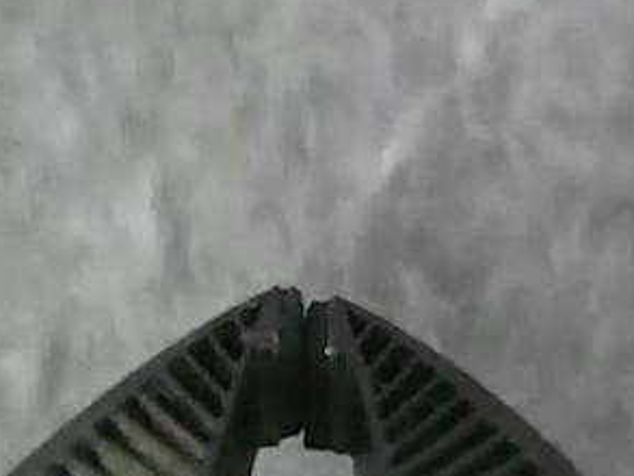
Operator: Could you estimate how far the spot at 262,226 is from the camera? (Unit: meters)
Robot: That's 0.152 meters.
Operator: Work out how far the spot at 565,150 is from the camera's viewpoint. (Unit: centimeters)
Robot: 15.0 centimeters.
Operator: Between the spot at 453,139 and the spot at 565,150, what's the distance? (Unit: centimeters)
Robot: Close to 1.8 centimeters.
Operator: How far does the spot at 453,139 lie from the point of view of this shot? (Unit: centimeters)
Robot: It's roughly 15.1 centimeters from the lens.
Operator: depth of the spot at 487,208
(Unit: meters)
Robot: The camera is 0.149 meters from the spot at 487,208.
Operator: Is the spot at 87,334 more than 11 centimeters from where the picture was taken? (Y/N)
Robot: Y.
